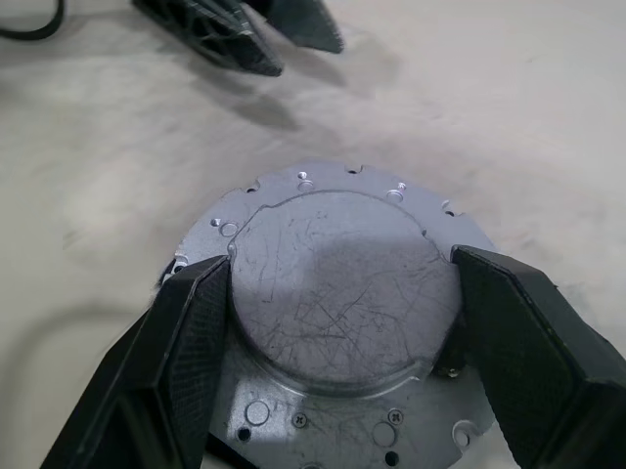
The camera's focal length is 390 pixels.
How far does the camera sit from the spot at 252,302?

Approximately 9.3 cm.

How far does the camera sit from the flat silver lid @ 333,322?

Approximately 8.9 cm.

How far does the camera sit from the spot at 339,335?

Approximately 8.7 cm.

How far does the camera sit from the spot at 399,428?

Approximately 7.9 cm.

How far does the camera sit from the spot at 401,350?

Approximately 8.5 cm.

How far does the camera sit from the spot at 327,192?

Approximately 11.4 cm.

